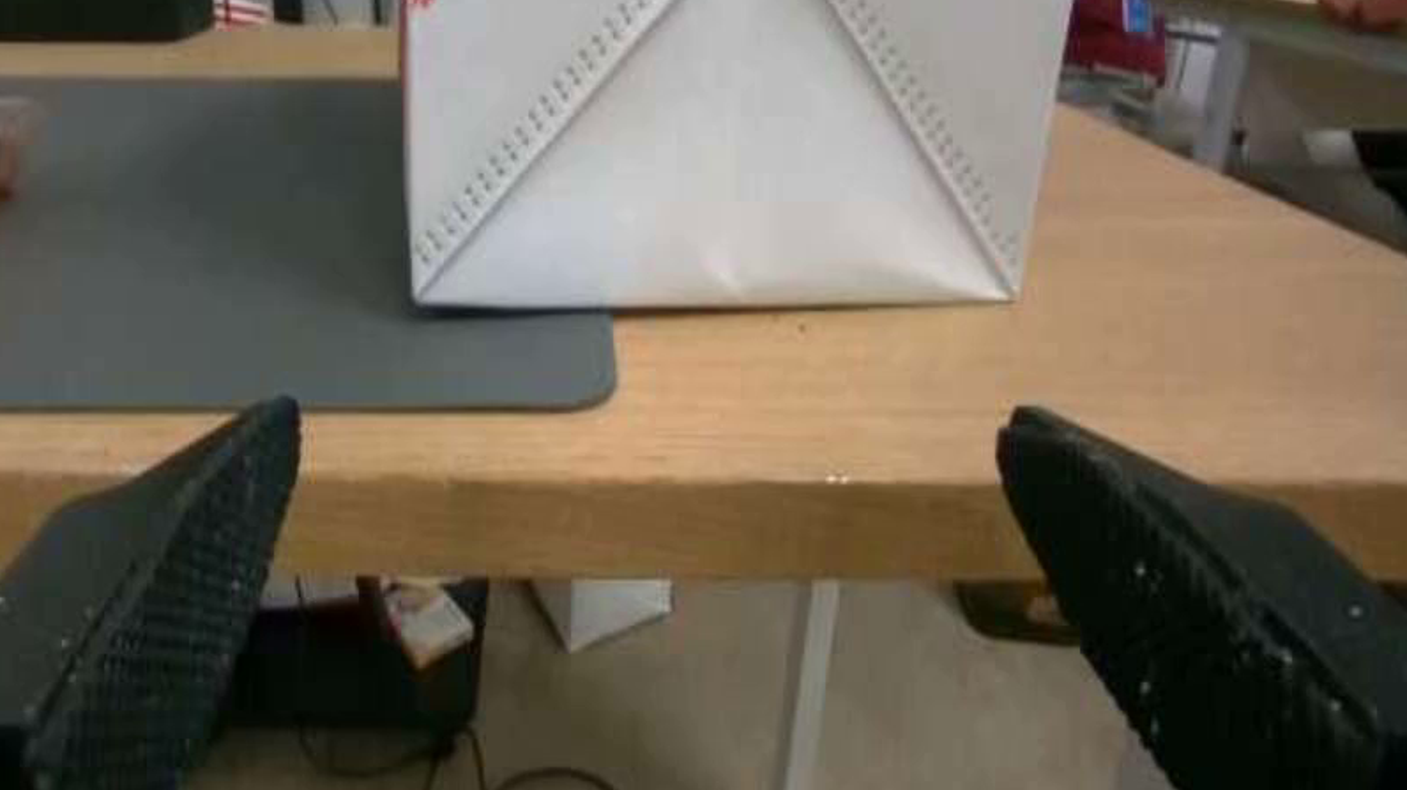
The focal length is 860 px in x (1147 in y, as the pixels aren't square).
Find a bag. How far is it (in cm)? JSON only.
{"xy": [732, 20], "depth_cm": 24.5}
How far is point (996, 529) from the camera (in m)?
0.176
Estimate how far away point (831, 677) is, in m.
1.317
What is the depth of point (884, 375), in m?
0.227
